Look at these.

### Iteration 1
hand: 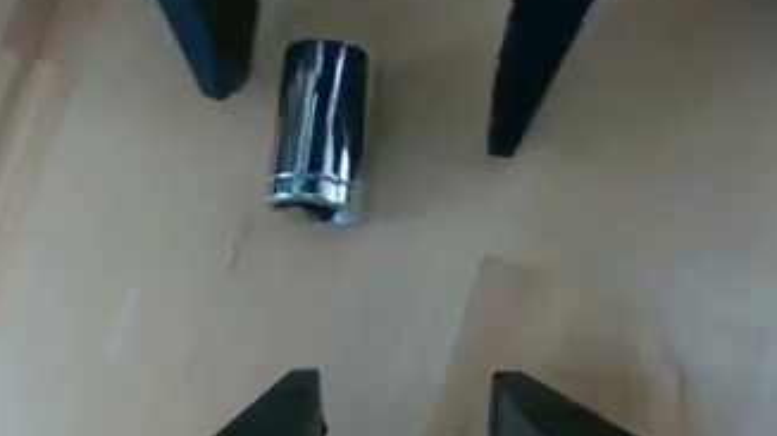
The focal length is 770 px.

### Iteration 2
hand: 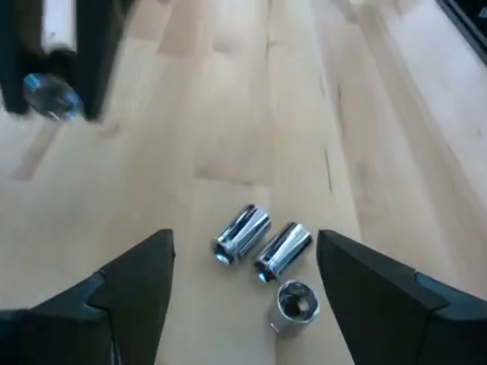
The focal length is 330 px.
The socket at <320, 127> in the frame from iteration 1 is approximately 0.6 inches in width.
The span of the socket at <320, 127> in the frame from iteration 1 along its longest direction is 1.1 inches.
